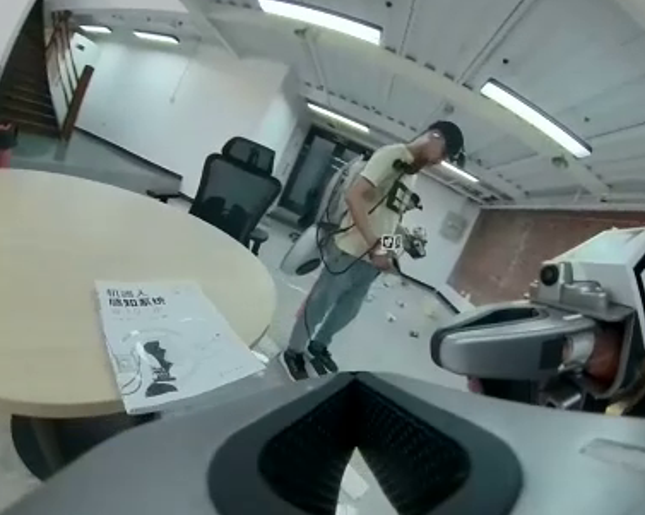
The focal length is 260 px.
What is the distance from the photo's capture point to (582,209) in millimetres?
2635

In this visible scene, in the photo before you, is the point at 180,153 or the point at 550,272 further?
the point at 180,153

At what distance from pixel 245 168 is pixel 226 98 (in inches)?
132.58

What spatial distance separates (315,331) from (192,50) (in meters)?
5.301

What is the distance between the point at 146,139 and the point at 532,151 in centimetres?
645.8

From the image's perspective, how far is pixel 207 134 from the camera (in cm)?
403.6

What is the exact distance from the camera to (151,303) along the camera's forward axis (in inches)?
15.14

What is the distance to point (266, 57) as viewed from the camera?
144.42 inches

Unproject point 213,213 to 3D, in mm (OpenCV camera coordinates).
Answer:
(-687, -275, 1555)

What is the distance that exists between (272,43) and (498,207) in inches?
206.49

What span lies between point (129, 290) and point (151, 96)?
555.5 cm

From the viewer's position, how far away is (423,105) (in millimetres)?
3271

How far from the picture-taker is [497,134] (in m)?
2.933

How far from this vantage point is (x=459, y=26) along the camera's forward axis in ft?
5.125

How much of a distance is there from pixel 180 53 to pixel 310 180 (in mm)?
3520

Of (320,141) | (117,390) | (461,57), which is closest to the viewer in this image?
(117,390)

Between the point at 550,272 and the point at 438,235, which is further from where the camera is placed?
the point at 438,235

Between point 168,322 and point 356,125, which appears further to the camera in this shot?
point 356,125

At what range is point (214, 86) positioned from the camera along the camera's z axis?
384.9 cm

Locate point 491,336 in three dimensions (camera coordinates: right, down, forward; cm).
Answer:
(10.1, 4.8, 13.4)

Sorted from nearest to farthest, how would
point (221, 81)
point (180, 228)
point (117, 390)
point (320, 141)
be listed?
point (117, 390) < point (180, 228) < point (221, 81) < point (320, 141)

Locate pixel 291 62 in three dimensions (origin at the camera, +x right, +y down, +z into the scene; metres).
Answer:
(-0.553, -3.176, 3.616)

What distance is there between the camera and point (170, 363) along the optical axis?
0.298 metres
